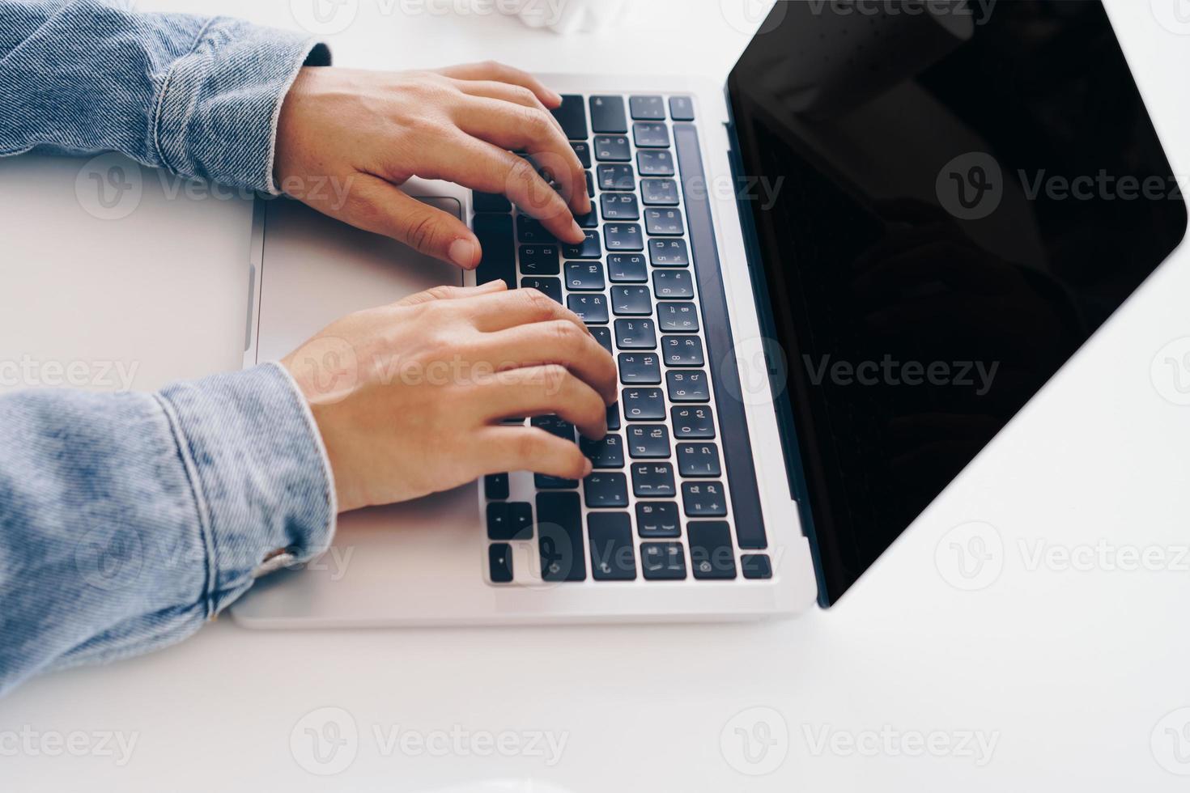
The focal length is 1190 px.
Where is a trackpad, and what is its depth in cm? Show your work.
Pixel: (333, 273)
Endpoints: (262, 291), (460, 215)
Size in the image = √((460 − 262)² + (291 − 215)²) = 212 px
Actual size ≈ 8.9 cm
Distance = focal length × actual size ÷ size in the image = 1190 × 8.9 ÷ 212 = 50.0 cm
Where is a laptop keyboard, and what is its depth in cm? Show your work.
Pixel: (656, 359)
Endpoints: (620, 99), (638, 577)
Size in the image = √((638 − 620)² + (577 − 99)²) = 478 px
Actual size ≈ 19.5 cm
Distance = focal length × actual size ÷ size in the image = 1190 × 19.5 ÷ 478 = 48.5 cm
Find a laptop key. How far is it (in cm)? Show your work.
Pixel: (561, 536)
Endpoints: (556, 493), (565, 580)
Size in the image = √((565 − 556)² + (580 − 493)²) = 87 px
Actual size ≈ 3.3 cm
Distance = focal length × actual size ÷ size in the image = 1190 × 3.3 ÷ 87 = 45.1 cm
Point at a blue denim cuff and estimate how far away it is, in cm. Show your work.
Pixel: (251, 473)
Endpoints: (237, 374), (251, 583)
Size in the image = √((251 − 237)² + (583 − 374)²) = 209 px
Actual size ≈ 7.3 cm
Distance = focal length × actual size ÷ size in the image = 1190 × 7.3 ÷ 209 = 41.6 cm
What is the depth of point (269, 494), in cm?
40.8
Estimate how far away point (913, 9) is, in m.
0.440
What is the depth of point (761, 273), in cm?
52.5
